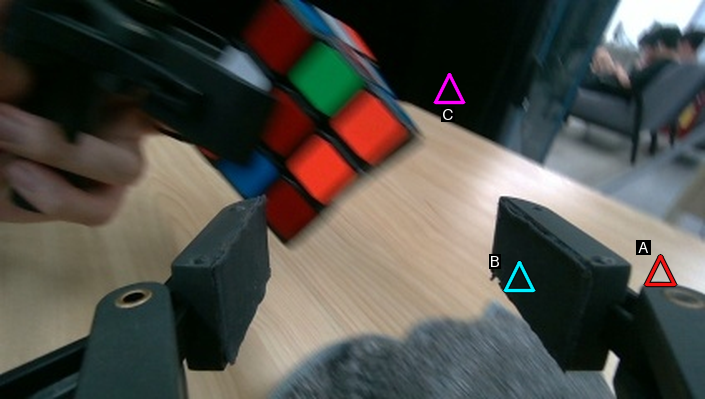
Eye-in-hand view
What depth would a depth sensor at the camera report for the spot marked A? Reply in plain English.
The depth is 0.326 metres.
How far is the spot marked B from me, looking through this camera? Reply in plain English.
About 0.088 metres from the camera.
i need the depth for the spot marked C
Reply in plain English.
Depth: 1.403 metres.
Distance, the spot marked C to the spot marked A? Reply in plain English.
Approximately 1.189 metres.
